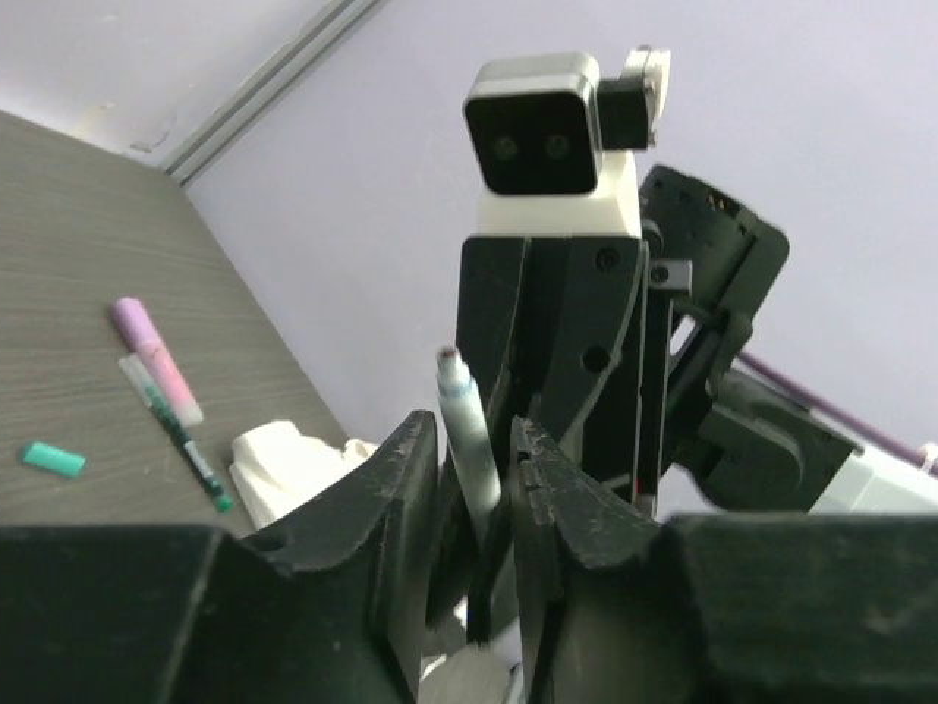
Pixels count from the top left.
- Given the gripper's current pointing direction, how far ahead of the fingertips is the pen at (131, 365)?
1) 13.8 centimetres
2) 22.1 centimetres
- 2
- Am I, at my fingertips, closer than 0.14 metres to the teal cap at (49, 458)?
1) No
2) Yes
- 1
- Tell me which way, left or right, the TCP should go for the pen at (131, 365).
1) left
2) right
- 1
